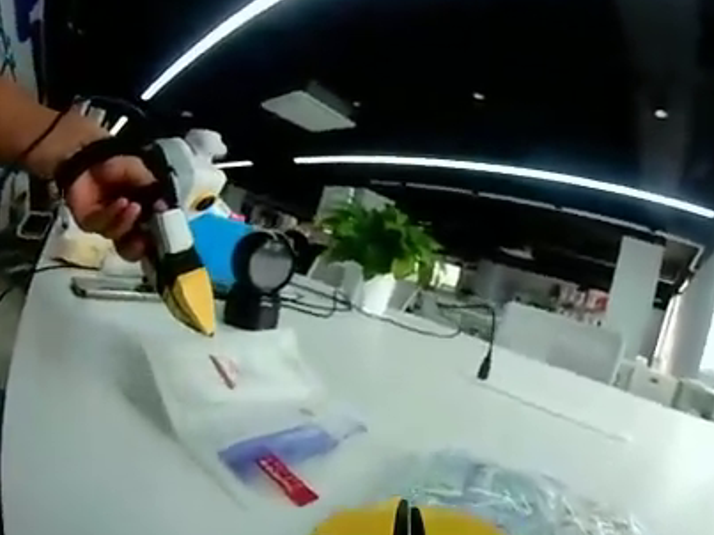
Between the point at (530, 255) and the point at (358, 108), the more distant from the lens is the point at (530, 255).
The distance of the point at (208, 169) from the point at (358, 108) is about 4.08m.
The straight-line distance between the point at (693, 201) and the point at (399, 264) is 3.77m.
Between the point at (399, 264) and the point at (165, 484), the one more in the foreground is the point at (165, 484).
Seen from the camera, the point at (208, 169) lies at a depth of 0.32m.
The point at (633, 378) sits 2.21m from the camera.
As far as I can tell, the point at (693, 201) is 2.68m from the camera.
